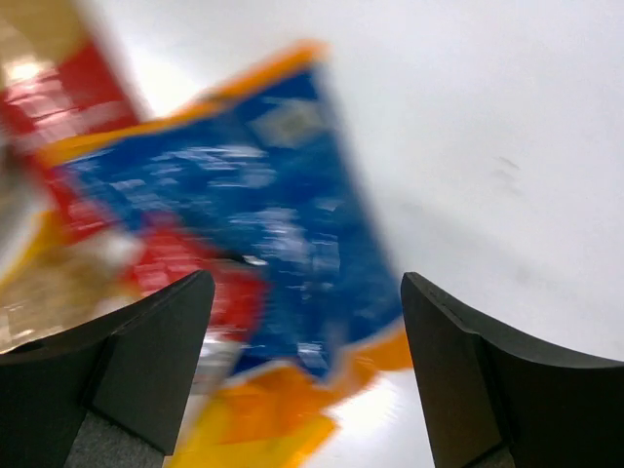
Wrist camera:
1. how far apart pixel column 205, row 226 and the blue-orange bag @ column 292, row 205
Around 5.6 centimetres.
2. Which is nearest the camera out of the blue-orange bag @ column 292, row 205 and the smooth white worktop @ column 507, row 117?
Should be the blue-orange bag.
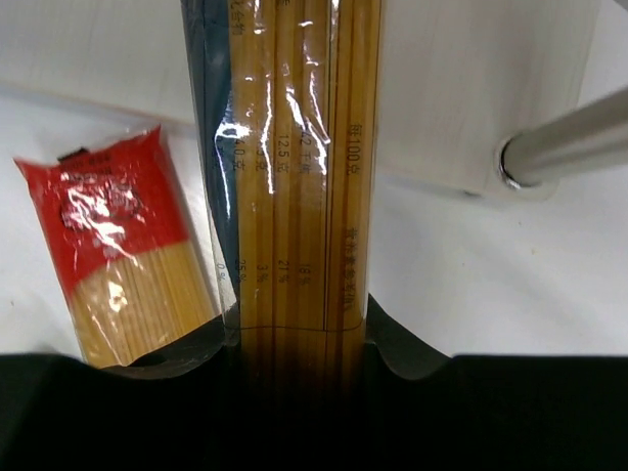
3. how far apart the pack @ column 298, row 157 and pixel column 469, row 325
Around 23.4 centimetres.
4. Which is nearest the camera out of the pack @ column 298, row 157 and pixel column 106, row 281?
Should be the pack @ column 298, row 157.
